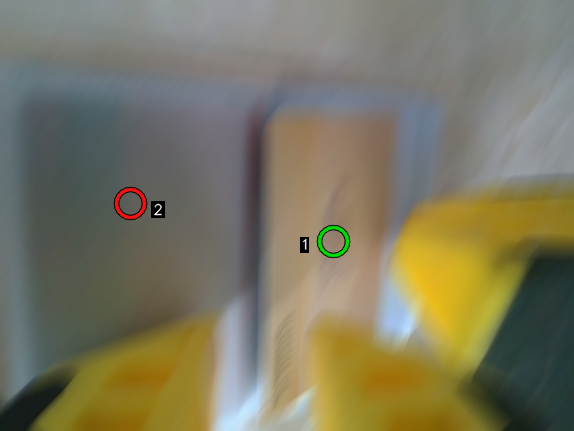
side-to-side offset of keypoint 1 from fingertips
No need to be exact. It comes to 20 millimetres right.
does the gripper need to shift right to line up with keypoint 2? no
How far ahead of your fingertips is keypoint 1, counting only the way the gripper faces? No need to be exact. About 29 millimetres along the axis.
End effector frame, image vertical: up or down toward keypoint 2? Up from the camera's view.
